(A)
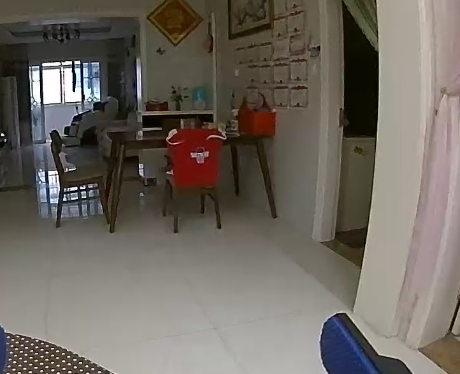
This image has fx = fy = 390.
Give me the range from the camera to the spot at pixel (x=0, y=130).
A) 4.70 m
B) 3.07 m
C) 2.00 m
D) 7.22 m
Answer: A
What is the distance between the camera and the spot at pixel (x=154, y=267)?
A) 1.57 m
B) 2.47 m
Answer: B
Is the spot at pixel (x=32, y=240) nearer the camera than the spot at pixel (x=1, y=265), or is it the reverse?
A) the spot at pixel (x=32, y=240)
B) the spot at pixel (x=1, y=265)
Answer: B
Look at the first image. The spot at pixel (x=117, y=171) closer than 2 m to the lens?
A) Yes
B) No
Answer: B
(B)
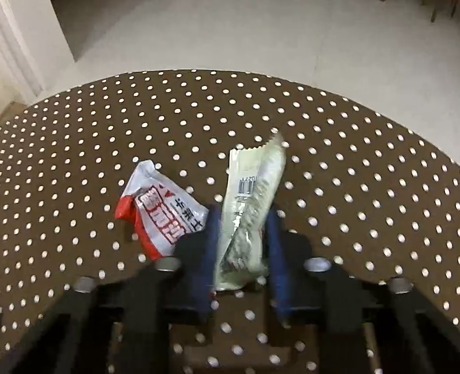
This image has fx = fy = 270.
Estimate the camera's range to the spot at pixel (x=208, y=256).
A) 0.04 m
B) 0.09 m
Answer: B
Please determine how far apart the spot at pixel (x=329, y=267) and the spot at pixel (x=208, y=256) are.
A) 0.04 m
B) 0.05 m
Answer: A
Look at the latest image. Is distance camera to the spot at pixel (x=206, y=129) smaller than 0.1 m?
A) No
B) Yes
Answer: A
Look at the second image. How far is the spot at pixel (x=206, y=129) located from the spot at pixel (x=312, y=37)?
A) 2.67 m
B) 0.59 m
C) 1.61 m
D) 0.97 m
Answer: C
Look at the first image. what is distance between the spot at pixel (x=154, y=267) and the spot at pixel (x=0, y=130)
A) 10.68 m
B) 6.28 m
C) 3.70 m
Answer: C
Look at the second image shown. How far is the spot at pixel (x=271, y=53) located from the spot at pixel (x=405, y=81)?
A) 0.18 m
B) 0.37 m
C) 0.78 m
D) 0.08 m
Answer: C
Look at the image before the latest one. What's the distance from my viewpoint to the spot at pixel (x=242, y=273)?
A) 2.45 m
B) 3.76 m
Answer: A
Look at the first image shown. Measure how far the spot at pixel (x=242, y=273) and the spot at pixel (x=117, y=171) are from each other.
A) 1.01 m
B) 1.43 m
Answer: B
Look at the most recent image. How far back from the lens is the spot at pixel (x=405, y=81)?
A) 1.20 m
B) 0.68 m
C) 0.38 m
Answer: A
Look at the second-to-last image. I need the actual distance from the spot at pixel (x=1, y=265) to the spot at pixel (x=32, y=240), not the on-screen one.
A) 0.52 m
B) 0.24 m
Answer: A
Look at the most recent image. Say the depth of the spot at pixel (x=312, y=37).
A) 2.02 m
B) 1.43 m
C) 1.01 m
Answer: B
